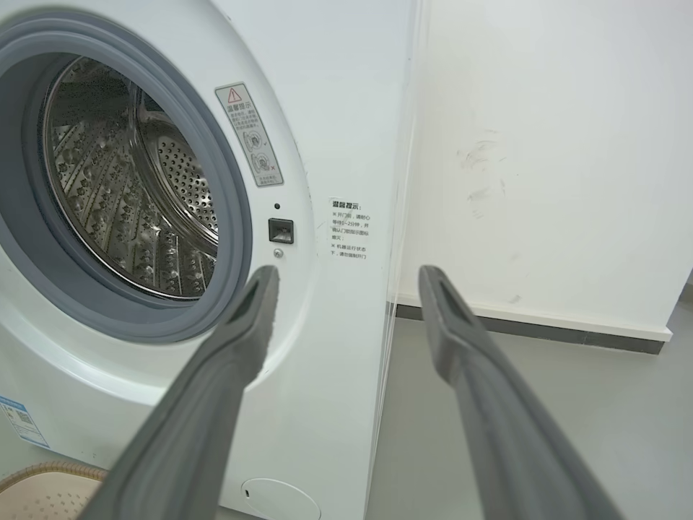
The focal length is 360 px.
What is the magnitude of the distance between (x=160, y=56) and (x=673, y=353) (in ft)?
4.031

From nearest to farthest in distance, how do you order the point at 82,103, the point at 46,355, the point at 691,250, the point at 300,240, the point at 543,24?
the point at 300,240 → the point at 46,355 → the point at 82,103 → the point at 543,24 → the point at 691,250

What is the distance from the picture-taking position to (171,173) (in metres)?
0.724

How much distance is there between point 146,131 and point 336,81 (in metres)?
0.615

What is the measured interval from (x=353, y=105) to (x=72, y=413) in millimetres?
584

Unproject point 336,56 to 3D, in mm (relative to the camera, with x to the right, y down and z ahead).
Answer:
(-7, -132, 227)

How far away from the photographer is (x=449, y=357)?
0.086 metres

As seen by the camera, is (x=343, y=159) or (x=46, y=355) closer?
(x=343, y=159)

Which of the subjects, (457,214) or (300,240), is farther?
(457,214)

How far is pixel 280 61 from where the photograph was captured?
23.5 cm

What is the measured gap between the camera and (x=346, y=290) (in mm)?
303

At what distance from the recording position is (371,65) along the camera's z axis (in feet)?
0.738

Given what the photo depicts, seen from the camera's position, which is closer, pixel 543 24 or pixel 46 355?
pixel 46 355

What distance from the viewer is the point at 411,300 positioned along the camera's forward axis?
3.198 ft

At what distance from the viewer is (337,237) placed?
28.3cm

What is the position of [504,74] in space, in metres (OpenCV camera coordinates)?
(0.319, -0.376, 0.710)

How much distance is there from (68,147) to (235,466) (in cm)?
57.2

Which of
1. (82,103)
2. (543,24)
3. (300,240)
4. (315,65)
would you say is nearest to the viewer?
(315,65)

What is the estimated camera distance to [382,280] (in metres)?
0.292

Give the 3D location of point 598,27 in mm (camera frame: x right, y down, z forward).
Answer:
(469, -432, 637)

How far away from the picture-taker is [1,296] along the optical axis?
17.59 inches

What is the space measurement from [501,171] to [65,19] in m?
0.775

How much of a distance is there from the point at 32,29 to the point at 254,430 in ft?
1.471
